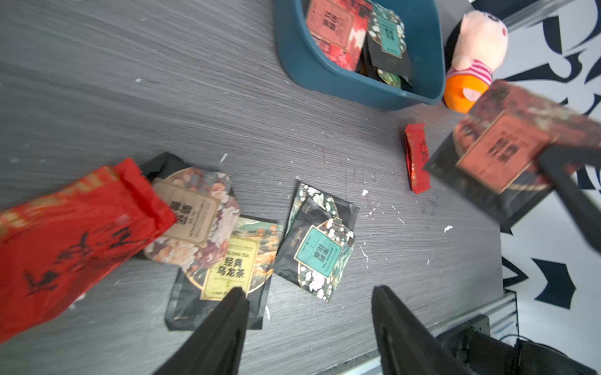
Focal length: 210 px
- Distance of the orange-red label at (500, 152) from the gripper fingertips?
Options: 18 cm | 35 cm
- 18 cm
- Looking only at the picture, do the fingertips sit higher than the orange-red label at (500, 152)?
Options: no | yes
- no
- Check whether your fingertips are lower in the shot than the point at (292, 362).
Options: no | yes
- no
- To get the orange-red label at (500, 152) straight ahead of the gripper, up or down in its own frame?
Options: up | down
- up
